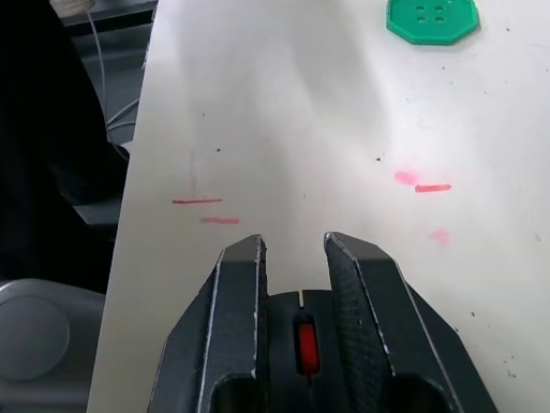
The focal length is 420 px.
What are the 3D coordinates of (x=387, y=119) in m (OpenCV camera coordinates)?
(0.049, -0.038, 0.189)

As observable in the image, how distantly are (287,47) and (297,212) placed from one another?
100mm

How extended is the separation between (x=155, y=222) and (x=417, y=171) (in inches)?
4.20

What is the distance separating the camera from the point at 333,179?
0.172 m

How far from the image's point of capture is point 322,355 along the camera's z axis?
0.297 ft

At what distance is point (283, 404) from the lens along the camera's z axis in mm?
86

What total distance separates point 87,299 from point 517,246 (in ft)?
0.979

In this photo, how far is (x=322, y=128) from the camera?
0.618 feet

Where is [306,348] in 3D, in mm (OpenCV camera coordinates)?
(7, 31, 92)

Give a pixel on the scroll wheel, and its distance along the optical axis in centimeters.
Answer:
[307, 347], 9.2 centimeters

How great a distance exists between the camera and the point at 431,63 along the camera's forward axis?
20.6cm

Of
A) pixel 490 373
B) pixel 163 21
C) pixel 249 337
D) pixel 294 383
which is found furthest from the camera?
pixel 163 21

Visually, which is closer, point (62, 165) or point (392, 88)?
point (392, 88)

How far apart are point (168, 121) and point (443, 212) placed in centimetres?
12.6

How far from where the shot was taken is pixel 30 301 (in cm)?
28.6

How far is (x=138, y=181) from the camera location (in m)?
0.180

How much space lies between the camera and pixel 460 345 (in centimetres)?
6.4

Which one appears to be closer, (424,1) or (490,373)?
(490,373)
